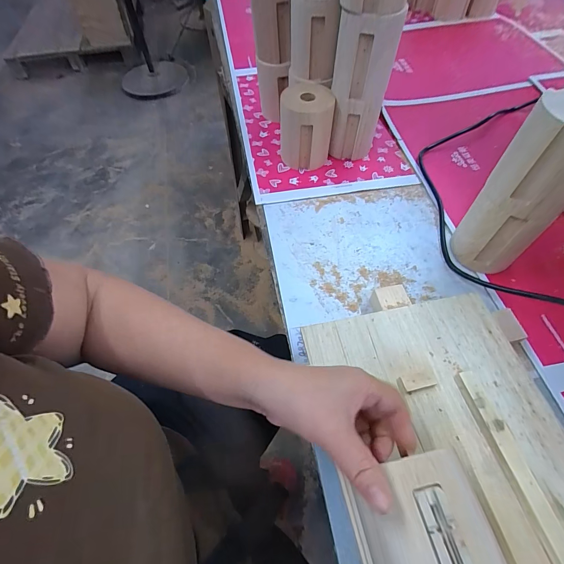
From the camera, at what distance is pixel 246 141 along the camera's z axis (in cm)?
56.8

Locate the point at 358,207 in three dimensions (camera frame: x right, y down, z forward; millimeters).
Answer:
(117, -114, 495)

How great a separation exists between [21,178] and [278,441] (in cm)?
174.0

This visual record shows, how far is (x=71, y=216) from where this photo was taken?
1.502m

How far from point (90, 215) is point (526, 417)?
5.537ft

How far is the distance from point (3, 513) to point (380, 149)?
0.619 meters

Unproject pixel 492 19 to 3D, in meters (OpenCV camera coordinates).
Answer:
(0.545, -0.679, 0.837)

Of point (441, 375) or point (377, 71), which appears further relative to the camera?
point (377, 71)

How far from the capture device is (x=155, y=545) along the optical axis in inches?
6.48

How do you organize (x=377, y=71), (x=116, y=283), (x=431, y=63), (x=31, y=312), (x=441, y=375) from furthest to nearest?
1. (x=431, y=63)
2. (x=377, y=71)
3. (x=441, y=375)
4. (x=116, y=283)
5. (x=31, y=312)

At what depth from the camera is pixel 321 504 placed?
2.803 ft

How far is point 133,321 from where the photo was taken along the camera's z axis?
25.9cm

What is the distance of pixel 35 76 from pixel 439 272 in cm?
283.1

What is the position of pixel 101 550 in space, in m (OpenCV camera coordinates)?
(-0.078, 0.117, 0.140)

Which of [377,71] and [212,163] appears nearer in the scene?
[377,71]

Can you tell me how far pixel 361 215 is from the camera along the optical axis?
48.6 centimetres

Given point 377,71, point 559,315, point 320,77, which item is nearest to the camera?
point 559,315

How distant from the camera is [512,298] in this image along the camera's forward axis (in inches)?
15.79

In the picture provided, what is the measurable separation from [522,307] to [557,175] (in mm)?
167

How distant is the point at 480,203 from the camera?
0.379m

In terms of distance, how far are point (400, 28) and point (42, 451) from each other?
0.550m

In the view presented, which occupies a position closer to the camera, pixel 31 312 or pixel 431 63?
pixel 31 312

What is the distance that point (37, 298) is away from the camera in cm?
21.6
